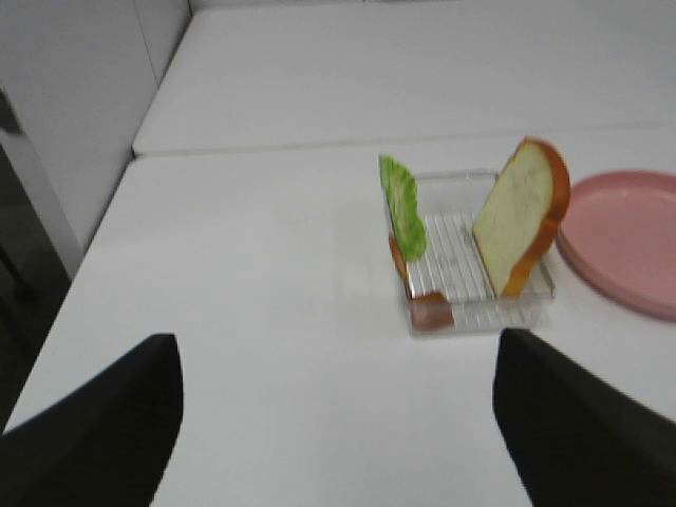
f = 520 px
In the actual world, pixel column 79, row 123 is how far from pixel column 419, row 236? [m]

Around 0.417 m

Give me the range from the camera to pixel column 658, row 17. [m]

Around 1.066 m

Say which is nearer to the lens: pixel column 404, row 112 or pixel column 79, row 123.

Pixel column 79, row 123

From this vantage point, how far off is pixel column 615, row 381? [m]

Around 0.446 m

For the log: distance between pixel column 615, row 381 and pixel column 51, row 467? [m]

Around 0.476 m

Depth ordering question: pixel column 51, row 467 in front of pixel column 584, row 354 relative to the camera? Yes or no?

Yes

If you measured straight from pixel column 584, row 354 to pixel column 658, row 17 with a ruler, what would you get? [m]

Around 0.917 m

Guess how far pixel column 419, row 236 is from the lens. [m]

Around 0.574 m

